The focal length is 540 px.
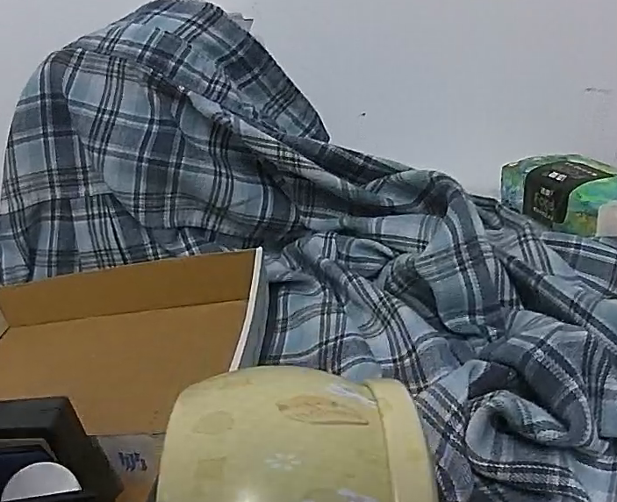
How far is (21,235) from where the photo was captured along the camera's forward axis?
417 millimetres

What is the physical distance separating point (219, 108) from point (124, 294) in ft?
0.52

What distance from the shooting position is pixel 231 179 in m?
0.41

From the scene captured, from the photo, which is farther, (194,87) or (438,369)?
(194,87)

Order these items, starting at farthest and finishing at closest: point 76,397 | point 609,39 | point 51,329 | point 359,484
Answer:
point 609,39
point 51,329
point 76,397
point 359,484

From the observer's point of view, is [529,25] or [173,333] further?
[529,25]

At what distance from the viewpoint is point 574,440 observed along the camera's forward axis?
0.20 metres

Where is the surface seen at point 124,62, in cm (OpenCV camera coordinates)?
(-13.8, -14.9, 38.1)

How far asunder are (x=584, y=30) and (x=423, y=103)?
0.635 ft

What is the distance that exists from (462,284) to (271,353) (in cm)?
12.6

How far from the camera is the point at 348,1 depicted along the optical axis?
1.596 feet

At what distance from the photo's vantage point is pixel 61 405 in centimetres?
19.7

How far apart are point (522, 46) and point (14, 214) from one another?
49.8cm

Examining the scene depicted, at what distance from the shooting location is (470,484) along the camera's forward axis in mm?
202

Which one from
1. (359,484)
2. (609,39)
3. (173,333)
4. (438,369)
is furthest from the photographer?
(609,39)

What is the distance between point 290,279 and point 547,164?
0.828ft

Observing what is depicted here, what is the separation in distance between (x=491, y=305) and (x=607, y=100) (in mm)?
341

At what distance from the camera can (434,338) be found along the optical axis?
303mm

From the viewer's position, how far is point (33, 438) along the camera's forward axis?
186 millimetres

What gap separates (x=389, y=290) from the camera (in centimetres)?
36.0

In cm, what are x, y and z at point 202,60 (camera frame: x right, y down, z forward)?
(-7.9, -14.9, 39.2)

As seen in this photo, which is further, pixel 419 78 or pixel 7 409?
pixel 419 78

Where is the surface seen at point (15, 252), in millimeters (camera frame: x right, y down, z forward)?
(-259, -7, 431)
